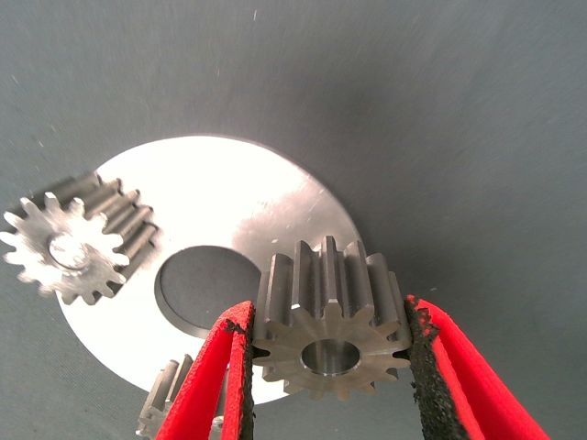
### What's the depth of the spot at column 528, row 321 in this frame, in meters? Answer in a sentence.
The spot at column 528, row 321 sits 0.172 m from the camera.

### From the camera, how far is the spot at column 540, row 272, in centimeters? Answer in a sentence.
The distance between the lens and the spot at column 540, row 272 is 16.3 cm.

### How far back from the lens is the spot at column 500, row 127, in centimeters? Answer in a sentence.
Measured from the camera, the spot at column 500, row 127 is 13.8 cm away.

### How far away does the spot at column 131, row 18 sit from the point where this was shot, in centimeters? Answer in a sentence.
Seen from the camera, the spot at column 131, row 18 lies at a depth of 12.0 cm.

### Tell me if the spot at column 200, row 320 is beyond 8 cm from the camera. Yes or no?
yes

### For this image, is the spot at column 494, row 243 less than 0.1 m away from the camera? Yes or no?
no

